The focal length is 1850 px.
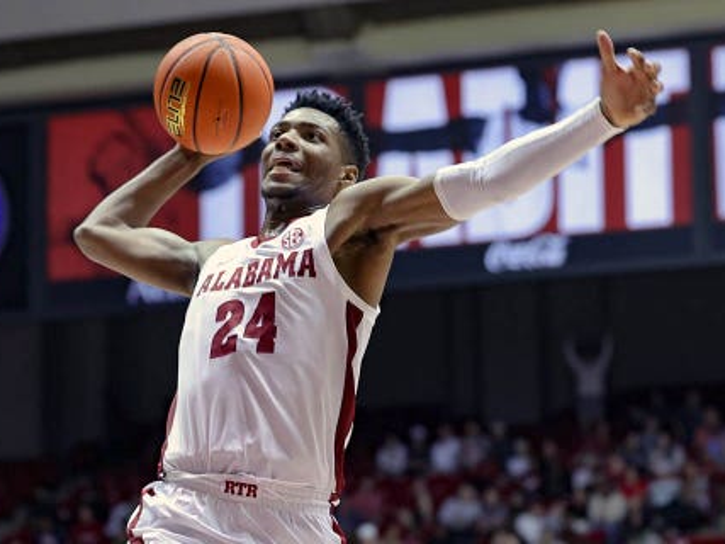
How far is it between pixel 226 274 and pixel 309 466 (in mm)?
518

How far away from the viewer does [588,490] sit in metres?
14.9

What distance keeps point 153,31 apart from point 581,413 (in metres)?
6.67

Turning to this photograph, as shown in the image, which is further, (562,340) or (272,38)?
(562,340)

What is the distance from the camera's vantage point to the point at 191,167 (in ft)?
15.7

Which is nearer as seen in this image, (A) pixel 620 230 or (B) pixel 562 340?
(A) pixel 620 230

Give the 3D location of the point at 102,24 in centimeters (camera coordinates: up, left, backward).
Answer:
(202, 212, -1509)

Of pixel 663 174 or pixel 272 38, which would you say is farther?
pixel 272 38

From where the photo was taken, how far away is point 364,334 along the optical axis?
170 inches

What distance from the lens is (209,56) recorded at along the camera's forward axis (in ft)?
15.3

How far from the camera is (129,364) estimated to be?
905 inches

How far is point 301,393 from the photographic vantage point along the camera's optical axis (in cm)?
419

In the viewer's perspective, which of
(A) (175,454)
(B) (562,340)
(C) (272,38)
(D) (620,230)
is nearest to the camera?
(A) (175,454)

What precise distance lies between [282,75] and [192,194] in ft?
5.04

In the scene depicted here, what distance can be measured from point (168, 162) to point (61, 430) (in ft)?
58.8

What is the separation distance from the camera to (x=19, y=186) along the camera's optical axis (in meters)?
14.5

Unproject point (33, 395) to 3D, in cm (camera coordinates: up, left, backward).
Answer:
(-148, 395, -2215)

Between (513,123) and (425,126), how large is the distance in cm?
68

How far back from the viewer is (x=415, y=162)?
13653mm

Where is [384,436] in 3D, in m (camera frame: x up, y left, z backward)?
(-1.77, -0.24, -20.02)

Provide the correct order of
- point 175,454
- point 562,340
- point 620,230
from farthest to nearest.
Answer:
point 562,340 > point 620,230 > point 175,454

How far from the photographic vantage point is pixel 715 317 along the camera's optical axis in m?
21.3

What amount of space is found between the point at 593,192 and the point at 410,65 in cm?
181
